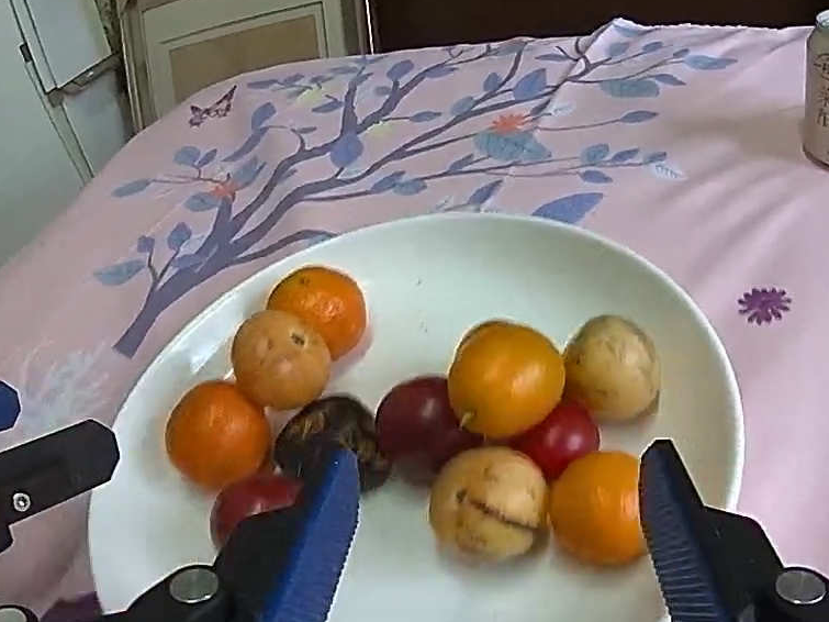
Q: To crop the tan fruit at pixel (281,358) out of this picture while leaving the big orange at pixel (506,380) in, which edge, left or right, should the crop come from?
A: left
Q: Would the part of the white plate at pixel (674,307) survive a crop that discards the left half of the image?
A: yes
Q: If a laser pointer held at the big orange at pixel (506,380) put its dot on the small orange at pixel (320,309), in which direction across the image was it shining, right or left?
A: left
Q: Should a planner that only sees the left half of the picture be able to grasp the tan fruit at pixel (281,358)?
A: yes
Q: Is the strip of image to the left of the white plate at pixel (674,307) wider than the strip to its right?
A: yes
